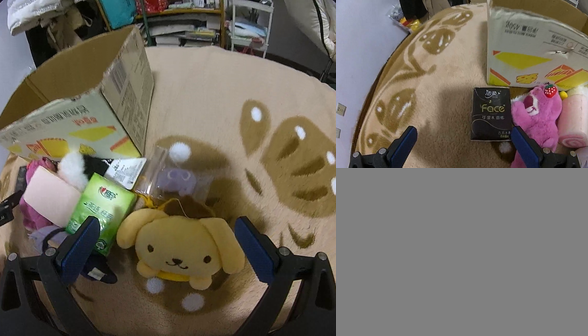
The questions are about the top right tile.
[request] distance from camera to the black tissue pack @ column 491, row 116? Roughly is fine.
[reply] 12 centimeters
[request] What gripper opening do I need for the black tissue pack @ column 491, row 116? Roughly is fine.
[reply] 5 centimeters
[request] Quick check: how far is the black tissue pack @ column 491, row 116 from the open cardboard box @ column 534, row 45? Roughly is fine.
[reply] 9 centimeters
